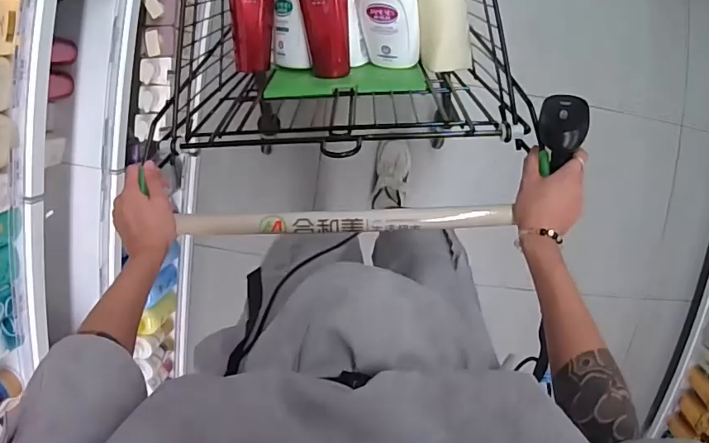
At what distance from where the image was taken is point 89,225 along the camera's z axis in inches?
40.05

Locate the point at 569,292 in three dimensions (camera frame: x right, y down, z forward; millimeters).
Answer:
(229, 78, 505)

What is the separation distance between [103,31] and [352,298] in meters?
0.81

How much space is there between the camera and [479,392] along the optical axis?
37.2cm

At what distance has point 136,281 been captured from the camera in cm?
51.8

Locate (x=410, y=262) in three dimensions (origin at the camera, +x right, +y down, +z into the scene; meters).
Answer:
(0.076, 0.056, 0.689)

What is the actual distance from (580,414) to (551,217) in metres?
0.22

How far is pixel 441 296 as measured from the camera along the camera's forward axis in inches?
23.36

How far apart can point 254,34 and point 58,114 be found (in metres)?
0.53

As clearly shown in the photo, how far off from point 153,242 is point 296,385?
10.56 inches

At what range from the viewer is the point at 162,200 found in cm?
58.8

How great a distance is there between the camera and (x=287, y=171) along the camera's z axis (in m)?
1.54

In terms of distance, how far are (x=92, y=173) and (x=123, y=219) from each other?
20.23 inches

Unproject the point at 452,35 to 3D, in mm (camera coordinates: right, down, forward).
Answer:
(166, -296, 783)

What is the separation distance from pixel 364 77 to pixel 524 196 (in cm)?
38.4

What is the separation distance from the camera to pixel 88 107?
0.97m

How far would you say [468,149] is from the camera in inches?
59.08

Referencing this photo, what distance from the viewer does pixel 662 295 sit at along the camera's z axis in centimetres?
163.9
